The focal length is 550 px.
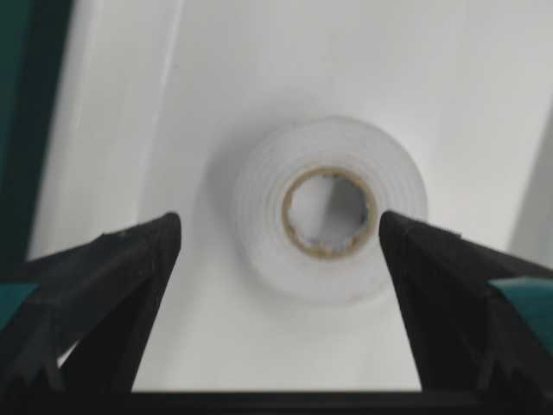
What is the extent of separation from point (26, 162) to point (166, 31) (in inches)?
3.32

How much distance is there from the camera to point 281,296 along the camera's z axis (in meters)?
0.240

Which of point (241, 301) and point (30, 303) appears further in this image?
point (241, 301)

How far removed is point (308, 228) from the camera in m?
0.225

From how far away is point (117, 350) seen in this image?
129 millimetres

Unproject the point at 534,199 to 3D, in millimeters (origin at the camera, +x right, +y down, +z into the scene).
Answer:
(111, -2, 230)

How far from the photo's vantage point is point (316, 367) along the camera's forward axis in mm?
244

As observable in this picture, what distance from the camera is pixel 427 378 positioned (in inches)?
5.01

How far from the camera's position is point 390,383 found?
0.243 m

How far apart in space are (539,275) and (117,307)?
0.096 metres

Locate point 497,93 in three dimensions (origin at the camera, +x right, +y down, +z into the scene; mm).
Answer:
(94, -45, 225)

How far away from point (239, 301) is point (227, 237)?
0.095ft

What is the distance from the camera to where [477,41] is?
223mm

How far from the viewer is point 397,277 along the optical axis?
0.147m

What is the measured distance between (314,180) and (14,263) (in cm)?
14.0

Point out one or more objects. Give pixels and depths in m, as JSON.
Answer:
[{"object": "case floor", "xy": [260, 70], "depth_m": 0.228}, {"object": "tape", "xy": [333, 208], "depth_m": 0.223}]

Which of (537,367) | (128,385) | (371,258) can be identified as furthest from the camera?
(371,258)

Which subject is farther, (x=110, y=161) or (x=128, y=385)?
(x=110, y=161)
